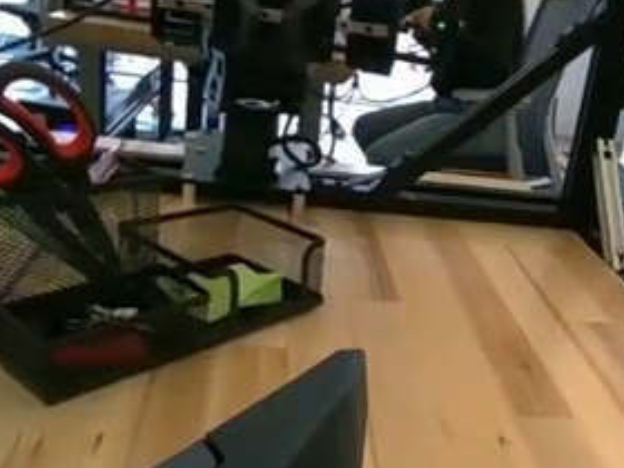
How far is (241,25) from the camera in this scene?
55.6cm

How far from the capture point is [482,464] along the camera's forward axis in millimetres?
383

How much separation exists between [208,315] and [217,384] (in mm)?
55

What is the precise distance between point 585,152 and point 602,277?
0.577ft

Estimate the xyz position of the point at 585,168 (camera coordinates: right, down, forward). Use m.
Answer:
(0.308, -0.075, 0.780)

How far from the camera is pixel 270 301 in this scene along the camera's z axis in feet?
1.762

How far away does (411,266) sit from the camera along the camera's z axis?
648mm

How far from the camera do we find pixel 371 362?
48.1 cm

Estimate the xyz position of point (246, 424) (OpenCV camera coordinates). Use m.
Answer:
(-0.007, 0.021, 0.080)

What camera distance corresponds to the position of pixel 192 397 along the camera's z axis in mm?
428

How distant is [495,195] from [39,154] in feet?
1.743

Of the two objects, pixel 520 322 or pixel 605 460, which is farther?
pixel 520 322

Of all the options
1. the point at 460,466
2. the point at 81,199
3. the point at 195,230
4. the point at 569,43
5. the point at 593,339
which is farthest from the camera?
the point at 569,43

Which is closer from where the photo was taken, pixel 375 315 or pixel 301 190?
pixel 375 315

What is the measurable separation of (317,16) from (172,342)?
26.4 cm

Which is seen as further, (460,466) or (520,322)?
(520,322)

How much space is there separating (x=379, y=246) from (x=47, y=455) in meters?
0.378

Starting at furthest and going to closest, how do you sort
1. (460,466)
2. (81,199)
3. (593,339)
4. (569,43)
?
(569,43) > (593,339) > (81,199) > (460,466)

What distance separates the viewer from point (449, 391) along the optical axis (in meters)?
0.454

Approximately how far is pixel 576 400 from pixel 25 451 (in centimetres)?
31.9

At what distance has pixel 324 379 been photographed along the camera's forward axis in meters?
0.093

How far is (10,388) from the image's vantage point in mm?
424

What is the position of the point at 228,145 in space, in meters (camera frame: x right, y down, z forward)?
(-0.078, -0.087, 0.747)
